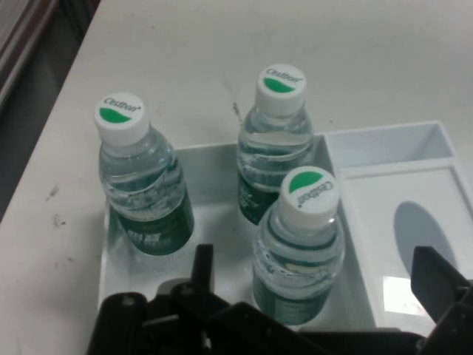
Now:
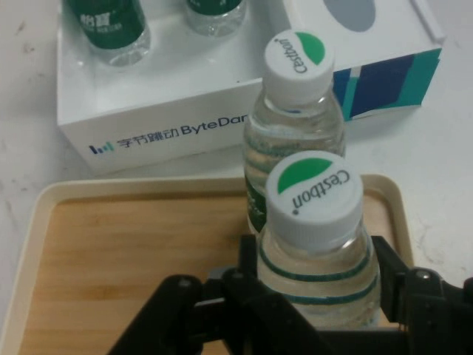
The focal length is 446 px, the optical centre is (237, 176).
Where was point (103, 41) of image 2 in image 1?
[149, 249]
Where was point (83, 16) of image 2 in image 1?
[130, 231]
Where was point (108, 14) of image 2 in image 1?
[159, 234]
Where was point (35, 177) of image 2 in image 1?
out of view
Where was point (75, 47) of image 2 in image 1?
[116, 258]
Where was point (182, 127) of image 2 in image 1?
out of view
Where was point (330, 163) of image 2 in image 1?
moved
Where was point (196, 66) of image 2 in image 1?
[243, 273]
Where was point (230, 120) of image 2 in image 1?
out of view
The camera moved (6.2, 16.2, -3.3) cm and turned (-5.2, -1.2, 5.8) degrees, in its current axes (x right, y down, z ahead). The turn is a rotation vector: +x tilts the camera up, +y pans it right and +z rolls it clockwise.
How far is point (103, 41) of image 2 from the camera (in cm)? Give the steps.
Match in image 1: (149, 249)
Lens distortion: small
Corrected for the turn = (149, 249) rotated by (5.2, 1.2, -5.8) degrees = (165, 216)
Parallax in y = 216 − 41 = 175 px
Pixels from centre = 216 − 176 = 40 px
Depth = (focal length × move down − pixels from centre × move ahead) / parallax = (446 × 16.2 − 40 × (-3.3)) / 175 = (7225.2 − (-132)) / 175 = 7357.2 / 175 = 42.0 cm
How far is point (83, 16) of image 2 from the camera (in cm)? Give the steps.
Match in image 1: (130, 231)
Lens distortion: small
Corrected for the turn = (130, 231) rotated by (5.2, 1.2, -5.8) degrees = (145, 200)
Parallax in y = 200 − 16 = 184 px
Pixels from centre = 200 − 176 = 24 px
Depth = (focal length × move down − pixels from centre × move ahead) / parallax = (446 × 16.2 − 24 × (-3.3)) / 184 = (7225.2 − (-79.2)) / 184 = 7304.4 / 184 = 39.7 cm
